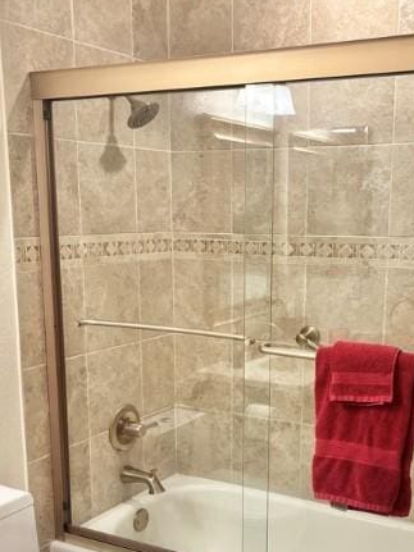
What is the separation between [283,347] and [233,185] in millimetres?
574

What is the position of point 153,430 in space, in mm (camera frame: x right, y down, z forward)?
(-204, 586, 2643)

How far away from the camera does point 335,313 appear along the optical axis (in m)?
2.42

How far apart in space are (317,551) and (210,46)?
74.4 inches

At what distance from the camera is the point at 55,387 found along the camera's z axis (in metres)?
2.34

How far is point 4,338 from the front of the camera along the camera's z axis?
7.15ft

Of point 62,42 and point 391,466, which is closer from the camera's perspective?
point 391,466

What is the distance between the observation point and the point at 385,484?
1.90m

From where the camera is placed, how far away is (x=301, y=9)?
256 centimetres

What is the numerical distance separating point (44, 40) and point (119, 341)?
1.00 meters

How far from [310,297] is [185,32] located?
45.4 inches

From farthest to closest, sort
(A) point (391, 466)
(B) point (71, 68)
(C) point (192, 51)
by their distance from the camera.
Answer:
1. (C) point (192, 51)
2. (B) point (71, 68)
3. (A) point (391, 466)

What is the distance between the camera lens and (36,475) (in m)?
2.30

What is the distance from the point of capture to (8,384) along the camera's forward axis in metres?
2.20

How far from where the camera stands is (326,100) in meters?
2.14

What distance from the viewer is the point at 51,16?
232 centimetres

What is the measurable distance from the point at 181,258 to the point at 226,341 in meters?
0.39

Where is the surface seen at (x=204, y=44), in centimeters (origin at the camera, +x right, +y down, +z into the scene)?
(-1, -87, 279)

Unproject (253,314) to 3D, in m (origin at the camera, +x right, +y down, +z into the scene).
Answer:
(0.16, 0.13, 2.42)

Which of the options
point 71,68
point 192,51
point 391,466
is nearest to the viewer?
point 391,466

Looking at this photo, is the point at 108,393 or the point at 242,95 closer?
the point at 242,95

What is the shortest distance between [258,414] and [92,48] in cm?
136

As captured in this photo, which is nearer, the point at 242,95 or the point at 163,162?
the point at 242,95
